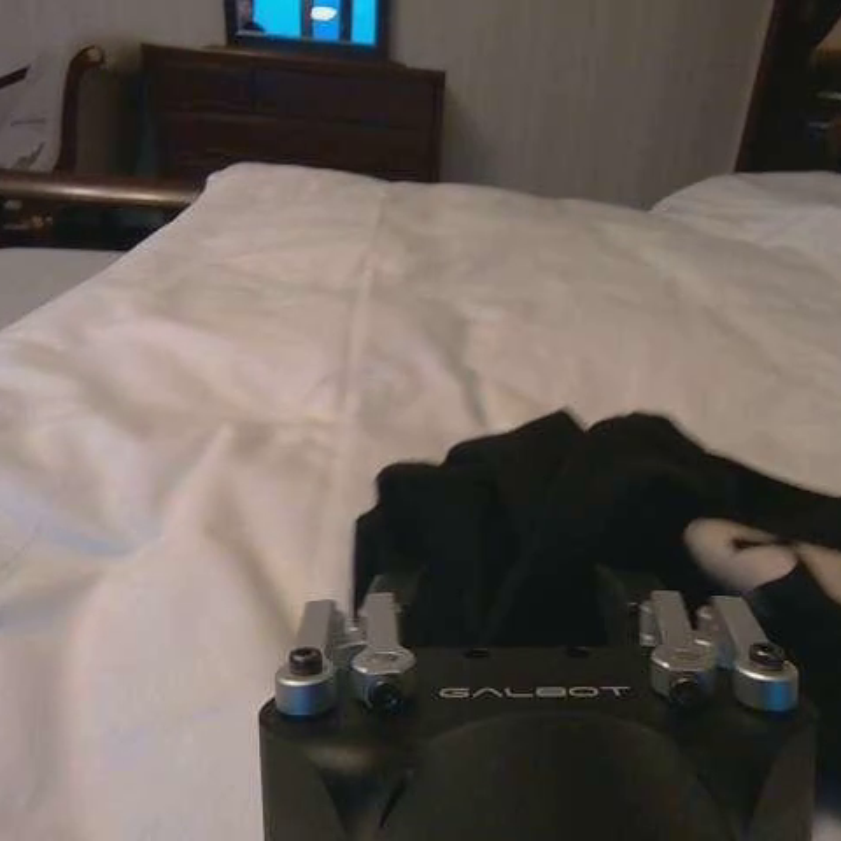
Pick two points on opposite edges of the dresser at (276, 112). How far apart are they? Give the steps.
Real span: about 111.2 cm
Opposite edges: (149, 111), (441, 115)
Span in pixels = sqrt((441 - 149)^2 + (115 - 111)^2) = 292 px
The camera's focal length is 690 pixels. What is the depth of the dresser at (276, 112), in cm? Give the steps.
Distance = focal length * real span / span in pixels = 690 * 111.2 / 292 = 262.8 cm
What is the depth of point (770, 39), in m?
3.119
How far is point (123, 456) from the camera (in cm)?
37.0
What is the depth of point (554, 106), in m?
3.210
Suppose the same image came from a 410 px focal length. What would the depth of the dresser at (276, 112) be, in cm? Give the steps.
Distance = focal length * real span / span in pixels = 410 * 111.2 / 292 = 156.1 cm
